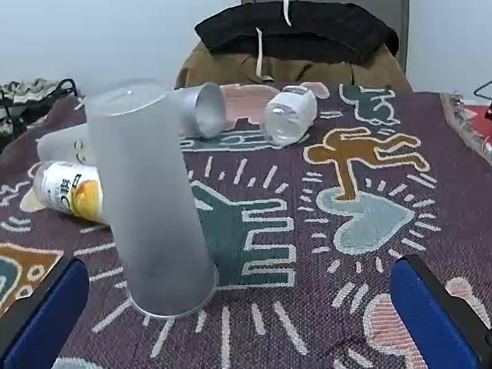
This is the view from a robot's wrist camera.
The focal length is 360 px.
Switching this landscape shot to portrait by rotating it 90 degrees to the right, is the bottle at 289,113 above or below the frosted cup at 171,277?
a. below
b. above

a

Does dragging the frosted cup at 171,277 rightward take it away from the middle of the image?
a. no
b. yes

a

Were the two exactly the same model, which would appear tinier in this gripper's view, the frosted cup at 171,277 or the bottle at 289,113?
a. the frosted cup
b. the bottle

b

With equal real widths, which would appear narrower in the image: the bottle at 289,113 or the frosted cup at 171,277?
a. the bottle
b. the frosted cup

a

